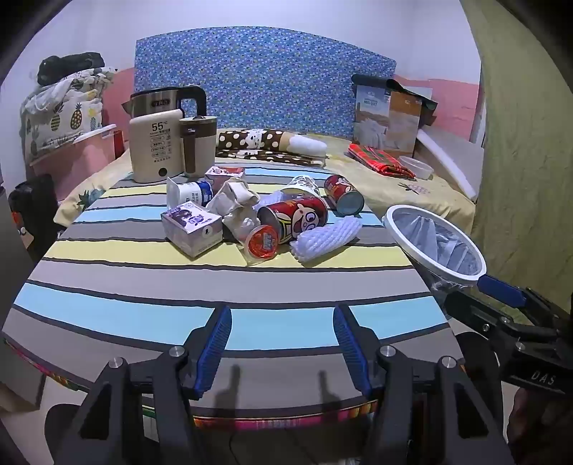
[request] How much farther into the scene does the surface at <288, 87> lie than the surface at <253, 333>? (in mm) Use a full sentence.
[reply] The depth gap between the surface at <253, 333> and the farther surface at <288, 87> is 1025mm.
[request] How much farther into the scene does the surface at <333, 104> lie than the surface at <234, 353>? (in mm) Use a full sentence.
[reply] The depth gap between the surface at <234, 353> and the farther surface at <333, 104> is 1155mm.
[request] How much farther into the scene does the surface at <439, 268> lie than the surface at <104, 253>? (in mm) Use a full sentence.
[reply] The depth gap between the surface at <104, 253> and the farther surface at <439, 268> is 42mm.
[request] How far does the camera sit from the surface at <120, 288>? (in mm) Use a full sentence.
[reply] In camera coordinates, the surface at <120, 288> has a depth of 189mm.
